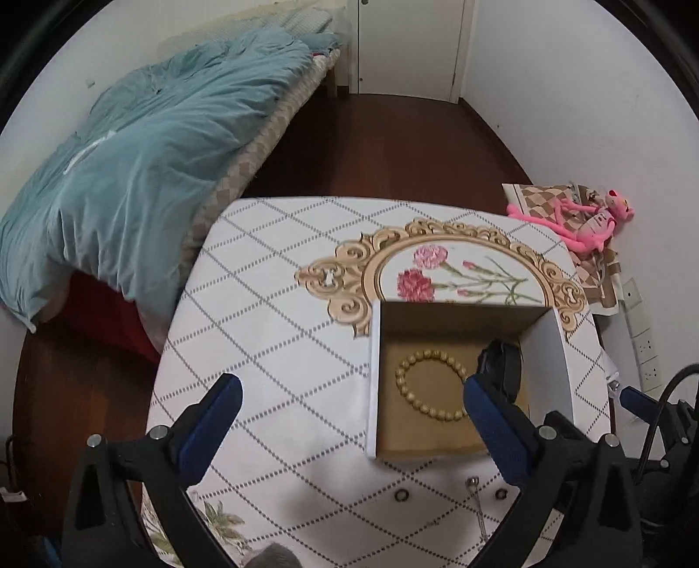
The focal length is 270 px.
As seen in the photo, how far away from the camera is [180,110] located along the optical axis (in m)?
0.307

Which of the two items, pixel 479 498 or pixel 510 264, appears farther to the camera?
pixel 510 264

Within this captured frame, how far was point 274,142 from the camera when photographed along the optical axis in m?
0.568

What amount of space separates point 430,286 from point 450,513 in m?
0.248

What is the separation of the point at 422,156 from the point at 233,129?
1.118 metres

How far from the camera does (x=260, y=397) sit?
9.38 inches

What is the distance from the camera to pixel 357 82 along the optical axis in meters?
1.696

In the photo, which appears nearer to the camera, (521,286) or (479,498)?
(479,498)

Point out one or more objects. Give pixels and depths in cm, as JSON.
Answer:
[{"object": "blue quilt", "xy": [144, 166], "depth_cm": 23.3}, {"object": "table", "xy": [270, 314], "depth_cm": 28.3}]

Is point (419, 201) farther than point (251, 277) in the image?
Yes

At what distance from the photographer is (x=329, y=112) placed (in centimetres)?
154.7

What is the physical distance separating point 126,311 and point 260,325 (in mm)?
264

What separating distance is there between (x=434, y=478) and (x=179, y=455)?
0.225 metres

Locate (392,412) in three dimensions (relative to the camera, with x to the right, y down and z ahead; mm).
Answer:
(38, 107, 230)

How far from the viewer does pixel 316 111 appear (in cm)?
157.3

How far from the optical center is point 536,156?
0.962 metres

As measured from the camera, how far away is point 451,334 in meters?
0.256

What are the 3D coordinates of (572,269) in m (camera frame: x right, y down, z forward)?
(0.348, -0.043, 0.316)
